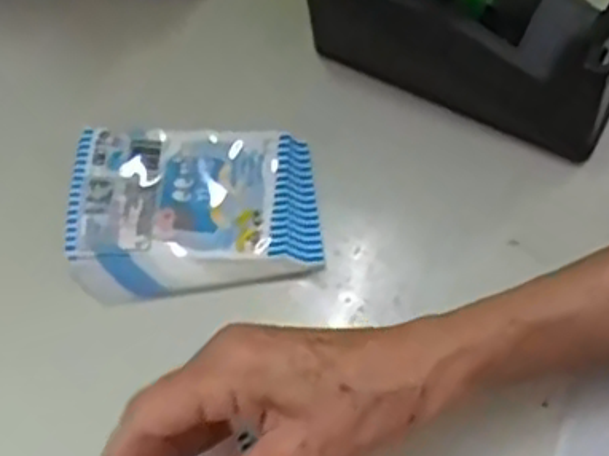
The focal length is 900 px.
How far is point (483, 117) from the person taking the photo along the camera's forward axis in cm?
43.9

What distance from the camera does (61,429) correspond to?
510 millimetres

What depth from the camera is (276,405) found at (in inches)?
12.68

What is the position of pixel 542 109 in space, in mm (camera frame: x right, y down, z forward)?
(110, -55, 409)

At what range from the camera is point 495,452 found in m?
0.395

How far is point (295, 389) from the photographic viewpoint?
1.050 feet

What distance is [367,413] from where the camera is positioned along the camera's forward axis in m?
0.316

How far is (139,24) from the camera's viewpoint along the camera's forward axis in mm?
504

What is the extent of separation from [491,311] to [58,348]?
27.7cm

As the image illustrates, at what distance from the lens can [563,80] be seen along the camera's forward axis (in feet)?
1.276

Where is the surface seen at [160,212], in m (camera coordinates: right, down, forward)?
(-0.068, -0.007, 0.441)

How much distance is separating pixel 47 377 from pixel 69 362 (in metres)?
0.014

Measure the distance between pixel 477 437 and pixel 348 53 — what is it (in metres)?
0.197

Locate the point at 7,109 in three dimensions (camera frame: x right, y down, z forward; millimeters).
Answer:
(-160, -64, 509)

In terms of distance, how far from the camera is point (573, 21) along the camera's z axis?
1.273 feet

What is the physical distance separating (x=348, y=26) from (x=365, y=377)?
18.5 cm
